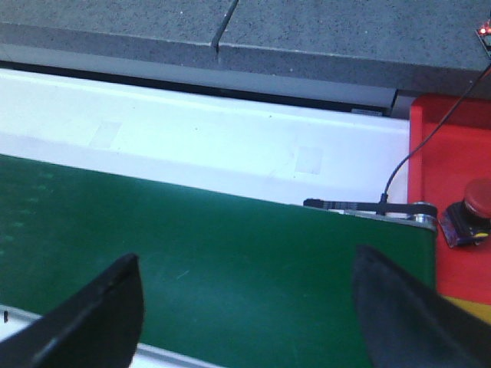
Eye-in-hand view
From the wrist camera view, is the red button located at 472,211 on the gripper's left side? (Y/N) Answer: N.
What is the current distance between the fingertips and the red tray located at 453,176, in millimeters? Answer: Around 394 millimeters.
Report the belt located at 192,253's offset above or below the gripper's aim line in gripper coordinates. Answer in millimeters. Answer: 108 millimeters down.
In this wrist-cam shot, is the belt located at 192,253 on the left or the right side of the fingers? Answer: Left.
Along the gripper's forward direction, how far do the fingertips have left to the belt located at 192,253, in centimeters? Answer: Around 18.6 centimeters.
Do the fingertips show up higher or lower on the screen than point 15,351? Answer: Higher.
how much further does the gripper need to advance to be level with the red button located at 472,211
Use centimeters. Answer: Around 20.9 centimeters.
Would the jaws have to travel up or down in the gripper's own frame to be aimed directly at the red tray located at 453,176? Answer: Down.
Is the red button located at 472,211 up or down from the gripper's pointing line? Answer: Down.
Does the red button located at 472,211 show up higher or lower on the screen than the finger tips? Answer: Higher.
